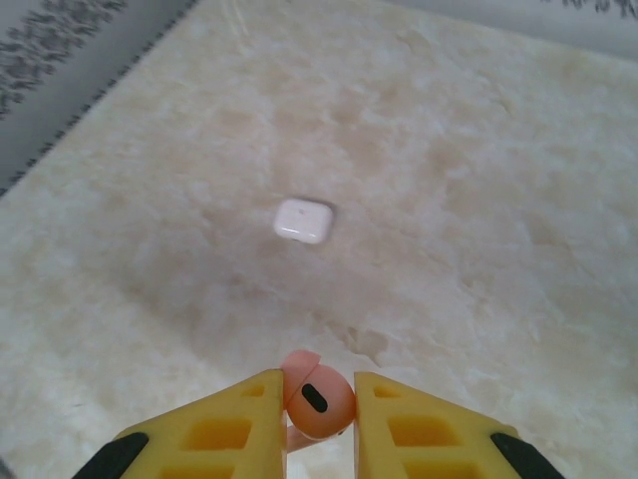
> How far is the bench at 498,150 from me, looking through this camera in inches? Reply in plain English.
The z-distance from the camera to the bench at 498,150 is 16.4 inches.
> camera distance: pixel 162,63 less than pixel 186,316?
No.
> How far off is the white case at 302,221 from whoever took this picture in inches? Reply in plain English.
Seen from the camera, the white case at 302,221 lies at a depth of 15.7 inches.
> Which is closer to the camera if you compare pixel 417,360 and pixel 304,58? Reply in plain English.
Of pixel 417,360 and pixel 304,58, the one in front from the camera's view is pixel 417,360.
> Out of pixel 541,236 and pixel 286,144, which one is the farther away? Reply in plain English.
Of pixel 541,236 and pixel 286,144, the camera is farther from pixel 286,144.
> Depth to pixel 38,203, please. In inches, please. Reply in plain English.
Pixel 38,203 lies at roughly 19.9 inches from the camera.
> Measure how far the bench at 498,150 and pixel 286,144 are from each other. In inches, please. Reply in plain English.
The 3D distance between the bench at 498,150 and pixel 286,144 comes to 9.4 inches.
